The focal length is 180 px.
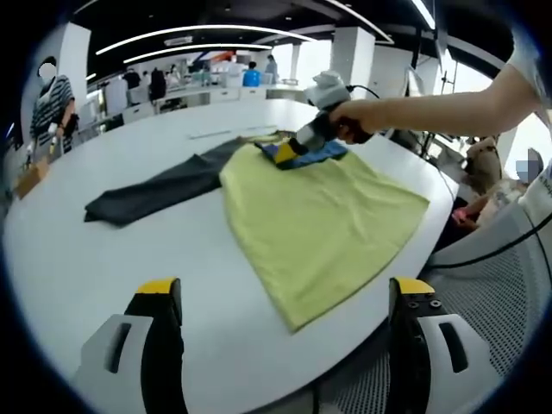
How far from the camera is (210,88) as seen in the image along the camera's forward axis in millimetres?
2078

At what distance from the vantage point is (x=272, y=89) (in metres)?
2.326

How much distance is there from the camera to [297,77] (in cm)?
478.6

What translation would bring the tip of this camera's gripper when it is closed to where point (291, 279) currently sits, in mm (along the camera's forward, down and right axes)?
(54, 28, 10)

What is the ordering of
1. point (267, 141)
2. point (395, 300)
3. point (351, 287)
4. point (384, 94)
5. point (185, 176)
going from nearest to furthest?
point (395, 300)
point (351, 287)
point (185, 176)
point (267, 141)
point (384, 94)

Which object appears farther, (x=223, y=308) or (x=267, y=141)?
(x=267, y=141)

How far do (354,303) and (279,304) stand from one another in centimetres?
7.8

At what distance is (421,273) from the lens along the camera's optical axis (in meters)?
0.184

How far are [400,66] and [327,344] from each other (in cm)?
520.4

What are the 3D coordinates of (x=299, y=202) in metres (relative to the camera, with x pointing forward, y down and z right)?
(0.274, -0.001, 0.024)

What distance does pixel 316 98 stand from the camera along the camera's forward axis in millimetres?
275

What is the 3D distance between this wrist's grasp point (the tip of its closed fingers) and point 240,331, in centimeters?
7.3

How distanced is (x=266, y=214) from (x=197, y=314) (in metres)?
0.156

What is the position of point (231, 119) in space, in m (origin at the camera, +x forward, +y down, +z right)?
(0.630, -0.319, -0.199)

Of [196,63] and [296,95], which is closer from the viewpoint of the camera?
[296,95]

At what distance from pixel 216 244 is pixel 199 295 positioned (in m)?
0.067

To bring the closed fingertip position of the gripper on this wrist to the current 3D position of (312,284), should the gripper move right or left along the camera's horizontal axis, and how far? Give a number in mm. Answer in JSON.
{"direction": "right", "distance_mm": 33}

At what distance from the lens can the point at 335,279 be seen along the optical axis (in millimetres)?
180

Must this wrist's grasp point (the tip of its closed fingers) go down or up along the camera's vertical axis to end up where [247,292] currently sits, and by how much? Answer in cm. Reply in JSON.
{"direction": "down", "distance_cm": 3.7}

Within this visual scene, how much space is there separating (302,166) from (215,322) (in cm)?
30.7

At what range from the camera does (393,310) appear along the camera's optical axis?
0.246 ft

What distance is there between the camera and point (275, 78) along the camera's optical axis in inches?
137.44

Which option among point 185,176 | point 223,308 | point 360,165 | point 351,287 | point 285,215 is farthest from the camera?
point 360,165

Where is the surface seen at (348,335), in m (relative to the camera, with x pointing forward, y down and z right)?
(0.131, 0.124, 0.061)

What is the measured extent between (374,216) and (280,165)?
0.196 m

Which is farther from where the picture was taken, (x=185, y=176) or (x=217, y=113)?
(x=217, y=113)

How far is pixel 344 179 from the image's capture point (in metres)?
0.340
